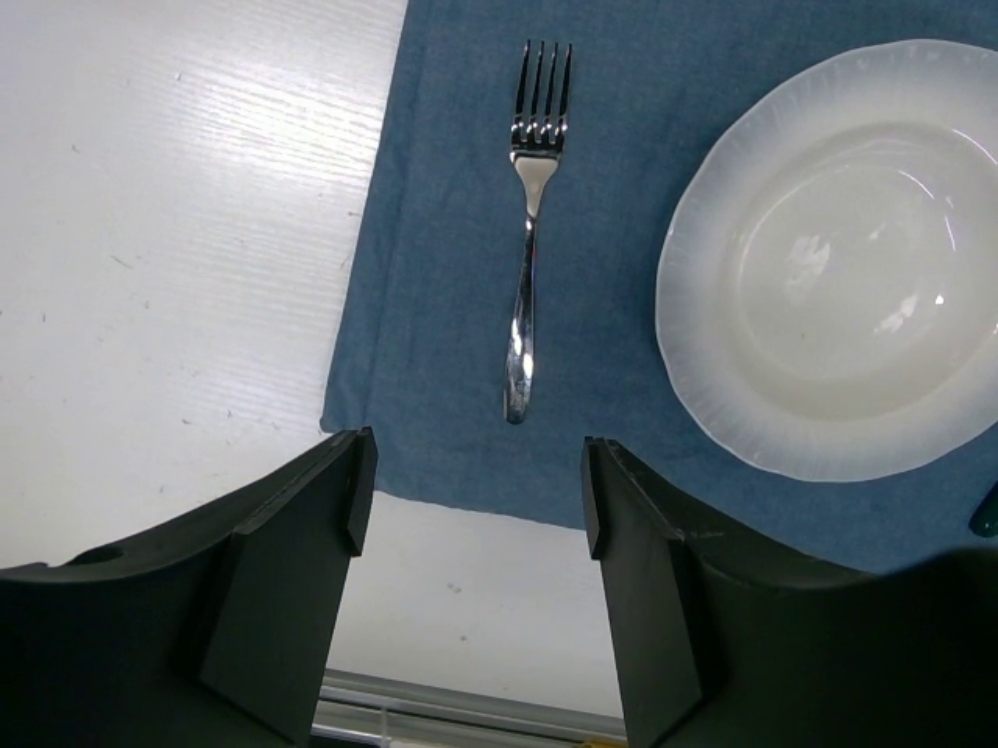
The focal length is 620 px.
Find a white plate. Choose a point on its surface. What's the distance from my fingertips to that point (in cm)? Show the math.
Where the fingertips would meet: pixel (474, 448), depth ≈ 14.9 cm
White plate: pixel (827, 304), depth ≈ 32.2 cm
Forward = object depth - fingertip depth = 32.2 - 14.9 = 17.3 cm
Right of the fingertips ≈ 18.0 cm
Down from the fingertips ≈ -5.6 cm
Distance = √(forward² + right² + down²) = √(17.3² + 18.0² + (-5.6)²) = 25.6 cm
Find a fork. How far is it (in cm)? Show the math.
Location: (538, 139)
Edge pixels: (519, 423), (544, 58)
Apparent size = √((544 - 519)² + (423 - 58)²) = 366 px
Physical size ≈ 18.6 cm
Distance from the camera = focal length × physical size / apparent size = 620 × 18.6 / 366 = 31.5 cm
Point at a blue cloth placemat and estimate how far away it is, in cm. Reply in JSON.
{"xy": [666, 70], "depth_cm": 28.8}
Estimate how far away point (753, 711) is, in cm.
6.0
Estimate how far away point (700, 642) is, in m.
0.068
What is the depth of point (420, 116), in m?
0.293
